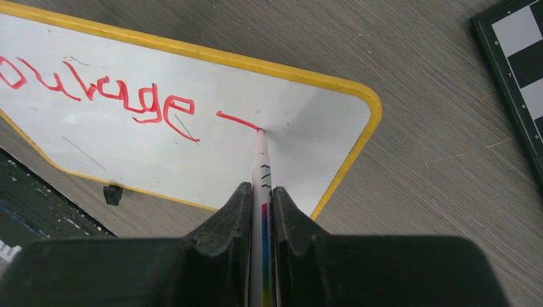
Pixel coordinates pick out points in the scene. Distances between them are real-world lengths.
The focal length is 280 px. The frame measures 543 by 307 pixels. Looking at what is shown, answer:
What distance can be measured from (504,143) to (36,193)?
1.888ft

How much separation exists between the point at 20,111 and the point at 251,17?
0.236 m

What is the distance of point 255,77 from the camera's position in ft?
0.495

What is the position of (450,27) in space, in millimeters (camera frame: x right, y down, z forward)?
(194, -139, 291)

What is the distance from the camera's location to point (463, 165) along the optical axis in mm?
315

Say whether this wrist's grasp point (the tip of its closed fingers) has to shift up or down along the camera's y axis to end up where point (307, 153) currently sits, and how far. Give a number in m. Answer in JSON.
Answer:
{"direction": "up", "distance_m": 0.021}

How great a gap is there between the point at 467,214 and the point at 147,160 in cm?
36.1

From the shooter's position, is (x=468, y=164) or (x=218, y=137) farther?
(x=468, y=164)

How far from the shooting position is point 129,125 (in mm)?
215

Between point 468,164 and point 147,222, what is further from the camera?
point 147,222

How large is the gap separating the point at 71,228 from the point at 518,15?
565 millimetres

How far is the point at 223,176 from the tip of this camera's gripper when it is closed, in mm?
104

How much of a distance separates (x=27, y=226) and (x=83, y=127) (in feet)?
0.797

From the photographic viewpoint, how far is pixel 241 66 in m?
0.148

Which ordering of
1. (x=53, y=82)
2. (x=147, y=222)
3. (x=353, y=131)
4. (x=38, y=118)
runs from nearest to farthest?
(x=353, y=131), (x=53, y=82), (x=38, y=118), (x=147, y=222)

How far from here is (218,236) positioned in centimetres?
8.0

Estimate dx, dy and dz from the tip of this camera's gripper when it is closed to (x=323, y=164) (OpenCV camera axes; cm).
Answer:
(4.2, -1.3, 4.7)

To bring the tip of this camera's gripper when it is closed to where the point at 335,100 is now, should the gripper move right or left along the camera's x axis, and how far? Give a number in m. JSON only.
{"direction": "right", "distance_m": 0.040}

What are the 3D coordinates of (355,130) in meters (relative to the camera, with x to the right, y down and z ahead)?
(0.051, -0.016, 0.164)

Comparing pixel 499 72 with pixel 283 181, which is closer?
pixel 283 181

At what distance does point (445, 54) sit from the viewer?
0.296 metres

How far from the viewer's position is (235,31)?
1.014 feet

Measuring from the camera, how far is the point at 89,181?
0.354 metres

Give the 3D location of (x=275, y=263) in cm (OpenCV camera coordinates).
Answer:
(0.3, 3.8, 9.7)

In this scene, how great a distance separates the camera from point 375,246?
3.3 cm

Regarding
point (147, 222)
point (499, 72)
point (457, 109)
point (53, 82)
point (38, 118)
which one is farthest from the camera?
point (147, 222)

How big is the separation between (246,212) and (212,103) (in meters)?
0.093
